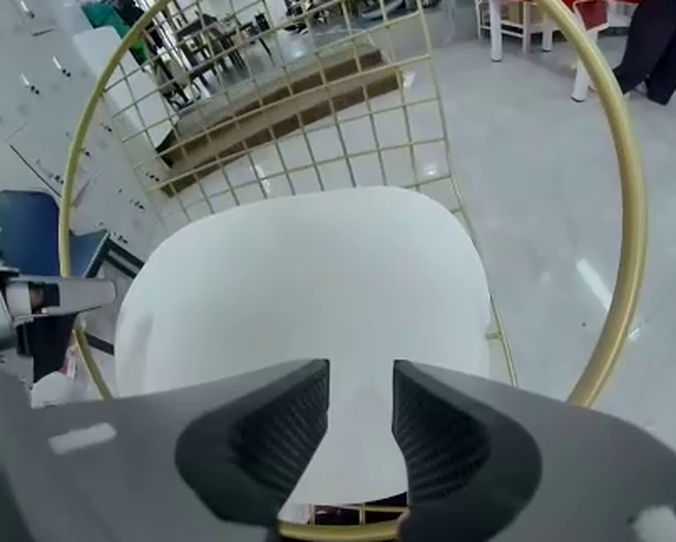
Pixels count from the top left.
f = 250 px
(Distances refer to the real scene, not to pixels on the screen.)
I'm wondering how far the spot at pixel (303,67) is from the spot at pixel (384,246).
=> 204.0 cm
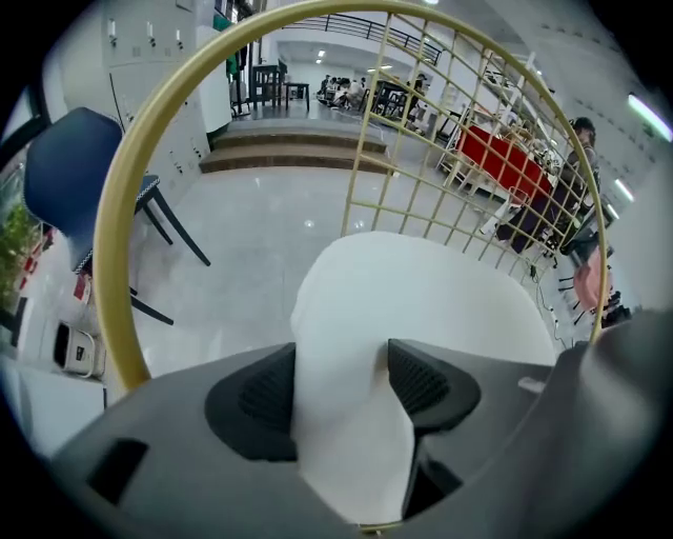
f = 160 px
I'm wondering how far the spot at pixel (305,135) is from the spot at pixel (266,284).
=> 143.4 cm
